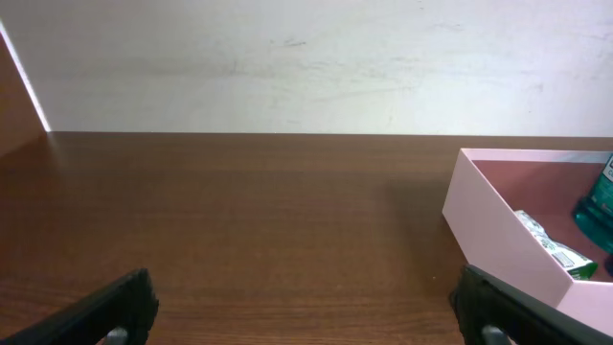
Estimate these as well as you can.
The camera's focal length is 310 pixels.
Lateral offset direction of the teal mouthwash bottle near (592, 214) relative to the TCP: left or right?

right

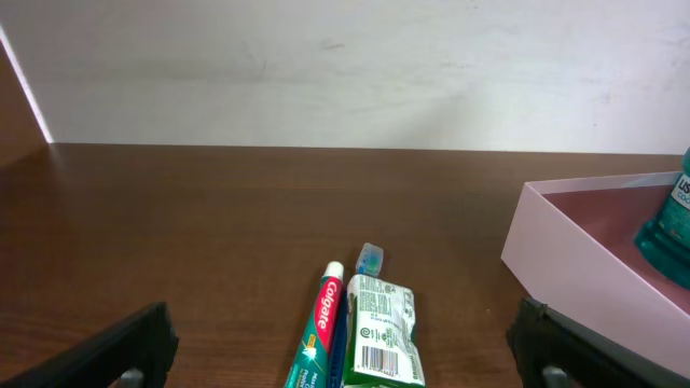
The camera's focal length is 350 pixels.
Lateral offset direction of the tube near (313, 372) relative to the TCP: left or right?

left

